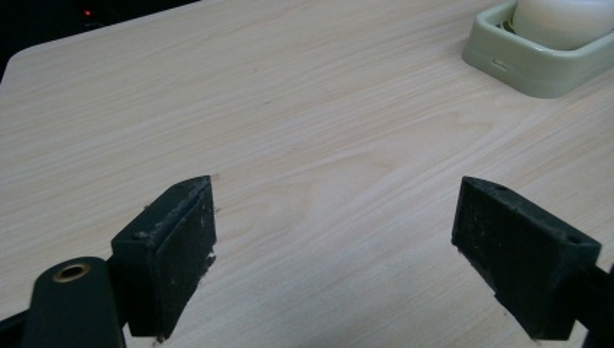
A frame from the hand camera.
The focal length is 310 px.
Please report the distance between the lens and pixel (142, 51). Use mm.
334 mm.
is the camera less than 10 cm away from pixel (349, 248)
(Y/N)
N.
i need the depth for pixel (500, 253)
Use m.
0.08 m.
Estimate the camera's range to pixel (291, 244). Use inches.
7 in.
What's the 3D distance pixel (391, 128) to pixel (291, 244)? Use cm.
11 cm.
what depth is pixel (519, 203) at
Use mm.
76 mm.
